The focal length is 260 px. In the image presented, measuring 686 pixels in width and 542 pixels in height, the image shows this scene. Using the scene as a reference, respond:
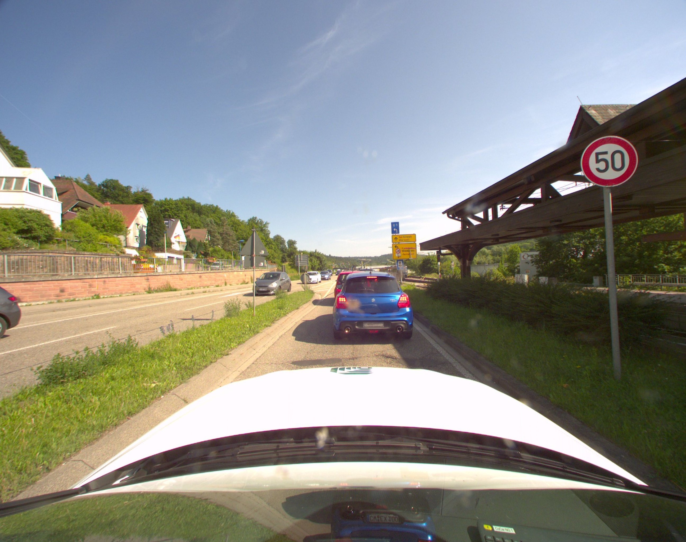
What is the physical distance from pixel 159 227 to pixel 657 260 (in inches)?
2740

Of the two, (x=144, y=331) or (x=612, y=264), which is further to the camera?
(x=612, y=264)

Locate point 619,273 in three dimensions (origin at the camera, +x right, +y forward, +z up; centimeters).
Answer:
(2322, 2193, -36)

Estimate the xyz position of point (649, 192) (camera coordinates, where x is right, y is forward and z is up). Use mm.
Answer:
(5169, 4392, 1300)

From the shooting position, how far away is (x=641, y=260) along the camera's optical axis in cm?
1969

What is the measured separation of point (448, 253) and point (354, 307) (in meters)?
9.86

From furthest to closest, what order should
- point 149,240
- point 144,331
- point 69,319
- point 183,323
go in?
point 149,240
point 69,319
point 183,323
point 144,331

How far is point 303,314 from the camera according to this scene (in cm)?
893

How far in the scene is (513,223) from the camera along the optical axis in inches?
282

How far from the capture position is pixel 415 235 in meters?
19.3

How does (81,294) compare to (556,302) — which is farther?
(81,294)

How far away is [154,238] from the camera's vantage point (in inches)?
2010

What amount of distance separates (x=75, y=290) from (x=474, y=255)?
67.5ft

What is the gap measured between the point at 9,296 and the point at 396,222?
59.8ft

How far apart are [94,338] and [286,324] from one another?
14.6ft

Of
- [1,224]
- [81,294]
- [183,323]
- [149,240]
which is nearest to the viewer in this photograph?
[183,323]

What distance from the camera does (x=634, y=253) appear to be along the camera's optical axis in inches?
789

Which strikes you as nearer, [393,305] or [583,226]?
[393,305]

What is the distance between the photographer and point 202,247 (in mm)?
60604

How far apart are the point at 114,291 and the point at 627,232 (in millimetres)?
40571

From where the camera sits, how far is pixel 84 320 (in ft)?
28.3

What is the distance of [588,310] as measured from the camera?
4342 millimetres

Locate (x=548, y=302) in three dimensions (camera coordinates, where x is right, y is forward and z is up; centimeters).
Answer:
(411, 525, -67)
